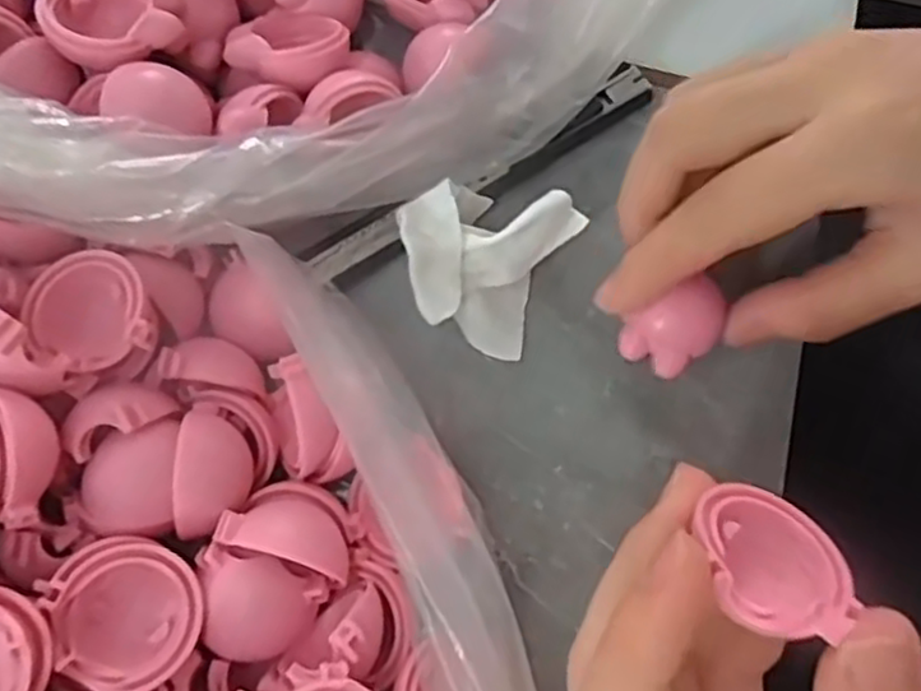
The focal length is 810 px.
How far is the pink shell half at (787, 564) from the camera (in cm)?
15.2
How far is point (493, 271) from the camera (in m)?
0.217
